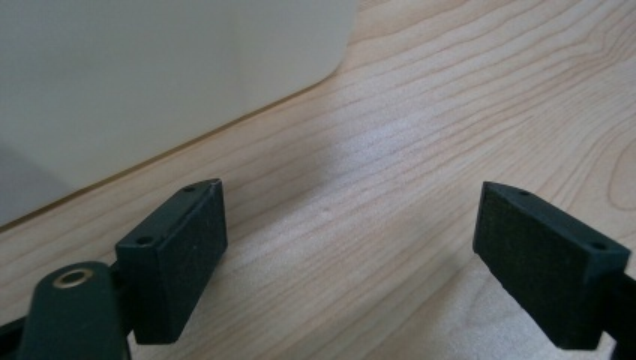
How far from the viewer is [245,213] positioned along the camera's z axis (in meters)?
0.11

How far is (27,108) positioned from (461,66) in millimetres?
152

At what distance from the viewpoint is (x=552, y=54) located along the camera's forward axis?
0.15 m

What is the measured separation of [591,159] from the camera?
129mm

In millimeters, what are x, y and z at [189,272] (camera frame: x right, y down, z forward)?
(-28, 20, 71)

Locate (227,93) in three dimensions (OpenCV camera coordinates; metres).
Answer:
(-0.029, -0.028, 0.104)

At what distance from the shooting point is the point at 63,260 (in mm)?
96

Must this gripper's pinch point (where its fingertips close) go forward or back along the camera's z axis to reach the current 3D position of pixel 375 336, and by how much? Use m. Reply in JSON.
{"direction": "back", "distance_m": 0.019}

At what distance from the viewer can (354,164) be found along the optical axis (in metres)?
0.12

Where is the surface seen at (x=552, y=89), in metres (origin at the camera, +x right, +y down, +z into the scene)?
(0.105, -0.041, 0.144)

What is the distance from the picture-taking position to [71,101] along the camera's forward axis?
7.4 centimetres

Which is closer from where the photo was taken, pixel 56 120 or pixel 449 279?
pixel 56 120

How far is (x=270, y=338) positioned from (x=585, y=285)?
2.96 inches

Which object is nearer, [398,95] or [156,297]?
[156,297]

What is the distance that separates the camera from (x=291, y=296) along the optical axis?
9.8 cm

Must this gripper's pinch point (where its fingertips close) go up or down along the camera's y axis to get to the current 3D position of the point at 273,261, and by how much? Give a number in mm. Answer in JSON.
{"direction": "down", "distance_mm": 18}

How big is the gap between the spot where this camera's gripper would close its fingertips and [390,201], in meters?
0.02

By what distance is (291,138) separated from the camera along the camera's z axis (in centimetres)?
12.1

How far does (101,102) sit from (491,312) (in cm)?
12.5

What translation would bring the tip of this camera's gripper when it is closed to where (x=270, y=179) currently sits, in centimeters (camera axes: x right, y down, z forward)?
(-2.6, -0.8, 0.0)

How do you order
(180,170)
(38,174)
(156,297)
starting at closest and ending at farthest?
(156,297) < (38,174) < (180,170)

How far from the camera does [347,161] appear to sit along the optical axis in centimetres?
11.9

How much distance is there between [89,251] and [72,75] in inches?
2.17

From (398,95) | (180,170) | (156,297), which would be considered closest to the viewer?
(156,297)

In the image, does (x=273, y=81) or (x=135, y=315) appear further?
(x=273, y=81)

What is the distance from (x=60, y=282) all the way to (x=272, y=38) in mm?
77

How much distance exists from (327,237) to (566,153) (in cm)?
10.3
